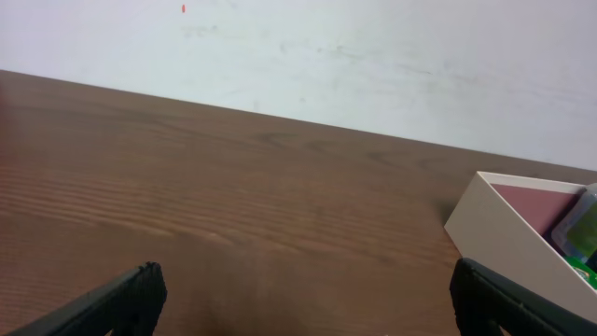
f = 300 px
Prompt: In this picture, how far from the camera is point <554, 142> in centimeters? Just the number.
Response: 65.8

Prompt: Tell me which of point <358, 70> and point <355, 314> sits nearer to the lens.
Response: point <355, 314>

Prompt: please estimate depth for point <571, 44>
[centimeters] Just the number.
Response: 54.5

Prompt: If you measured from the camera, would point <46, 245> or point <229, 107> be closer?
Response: point <46, 245>

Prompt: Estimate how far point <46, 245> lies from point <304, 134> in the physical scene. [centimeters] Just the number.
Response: 39.7

